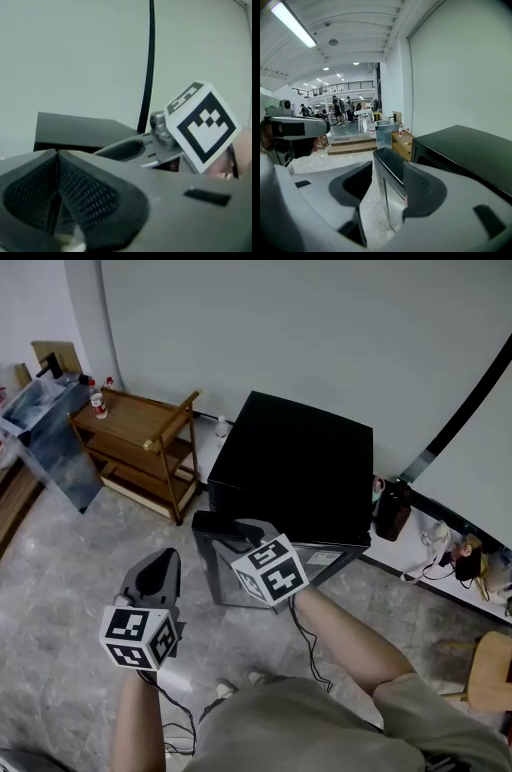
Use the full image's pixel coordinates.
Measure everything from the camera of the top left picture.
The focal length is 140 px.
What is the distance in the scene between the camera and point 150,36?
1076 millimetres

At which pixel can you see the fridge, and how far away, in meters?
[76, 126], 0.481 meters

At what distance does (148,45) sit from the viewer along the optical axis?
1.09m

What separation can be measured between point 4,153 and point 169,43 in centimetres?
158.3

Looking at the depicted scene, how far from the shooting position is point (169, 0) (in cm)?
108.1

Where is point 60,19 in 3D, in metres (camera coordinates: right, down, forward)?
(-0.401, -0.741, 0.743)

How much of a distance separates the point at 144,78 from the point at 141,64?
10.4cm

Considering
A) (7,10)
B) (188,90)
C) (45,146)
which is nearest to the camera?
(188,90)

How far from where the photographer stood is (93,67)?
94.3cm

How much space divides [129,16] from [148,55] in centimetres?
34.3

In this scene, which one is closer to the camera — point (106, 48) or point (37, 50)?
point (37, 50)

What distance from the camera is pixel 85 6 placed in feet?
2.61

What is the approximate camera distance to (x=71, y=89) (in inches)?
36.13

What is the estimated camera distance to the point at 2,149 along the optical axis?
816mm

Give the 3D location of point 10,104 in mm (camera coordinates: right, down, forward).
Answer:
(-770, -103, 756)

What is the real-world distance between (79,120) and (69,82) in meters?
0.46

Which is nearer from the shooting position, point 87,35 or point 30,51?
point 30,51

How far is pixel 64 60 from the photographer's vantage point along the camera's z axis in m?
0.84
